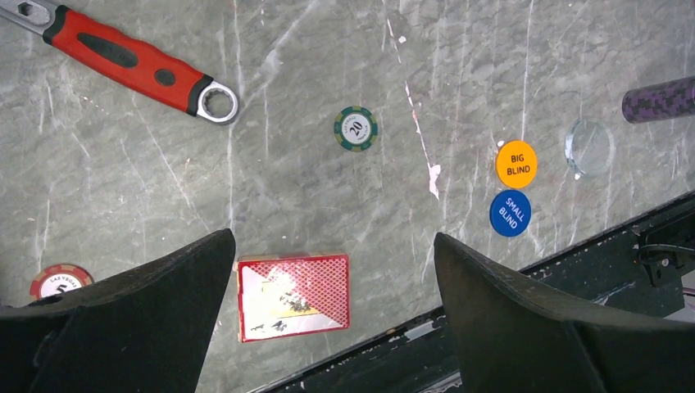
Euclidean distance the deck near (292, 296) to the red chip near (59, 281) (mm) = 173
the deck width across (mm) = 91
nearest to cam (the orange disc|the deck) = deck
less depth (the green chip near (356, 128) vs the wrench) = wrench
